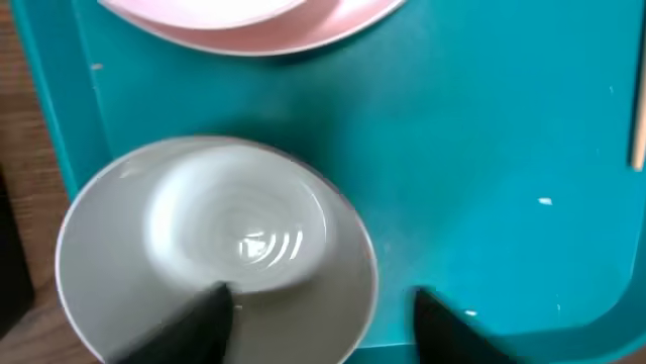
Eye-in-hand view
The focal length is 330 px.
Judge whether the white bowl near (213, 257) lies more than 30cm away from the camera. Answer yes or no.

No.

